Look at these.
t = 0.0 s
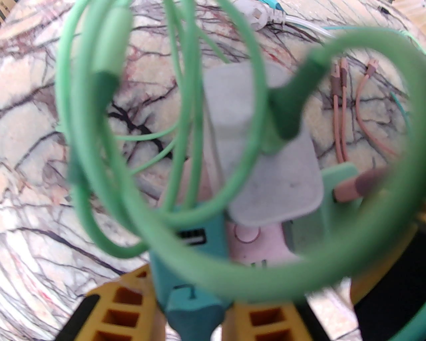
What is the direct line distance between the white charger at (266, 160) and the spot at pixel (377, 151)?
Best guess: 16.3 cm.

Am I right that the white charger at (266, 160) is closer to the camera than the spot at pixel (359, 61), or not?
Yep.

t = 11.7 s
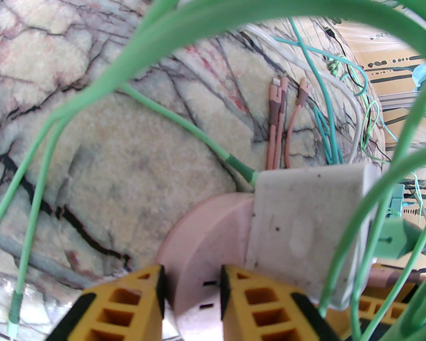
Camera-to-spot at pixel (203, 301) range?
That's 8.9 cm.

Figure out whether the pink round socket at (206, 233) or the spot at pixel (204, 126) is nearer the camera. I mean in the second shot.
It looks like the pink round socket at (206, 233) is nearer.

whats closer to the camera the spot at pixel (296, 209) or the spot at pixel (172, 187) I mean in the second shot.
the spot at pixel (296, 209)

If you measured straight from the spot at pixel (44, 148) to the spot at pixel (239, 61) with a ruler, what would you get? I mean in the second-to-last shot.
Looks like 18.2 cm.

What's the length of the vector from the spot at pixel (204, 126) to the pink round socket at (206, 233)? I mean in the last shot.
approx 6.0 cm

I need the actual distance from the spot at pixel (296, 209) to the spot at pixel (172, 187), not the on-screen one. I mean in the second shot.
Somewhere around 6.2 cm.

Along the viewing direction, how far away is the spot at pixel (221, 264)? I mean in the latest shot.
Around 9.2 cm.

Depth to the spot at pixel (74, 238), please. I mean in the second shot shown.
That's 8.6 cm.

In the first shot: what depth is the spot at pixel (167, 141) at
15.5 cm.

